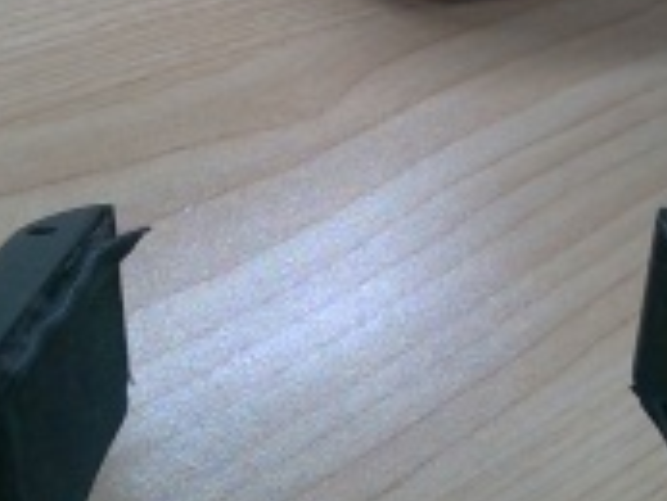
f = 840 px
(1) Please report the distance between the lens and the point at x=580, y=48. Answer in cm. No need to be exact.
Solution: About 19 cm.
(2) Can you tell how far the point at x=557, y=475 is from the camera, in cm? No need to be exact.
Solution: About 14 cm.
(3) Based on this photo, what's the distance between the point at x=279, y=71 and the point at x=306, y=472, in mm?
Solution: About 80 mm.
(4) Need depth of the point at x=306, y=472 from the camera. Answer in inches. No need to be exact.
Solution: About 5 in.
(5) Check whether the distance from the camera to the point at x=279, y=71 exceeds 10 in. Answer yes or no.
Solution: No.
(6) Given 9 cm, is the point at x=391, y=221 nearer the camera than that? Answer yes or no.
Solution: No.
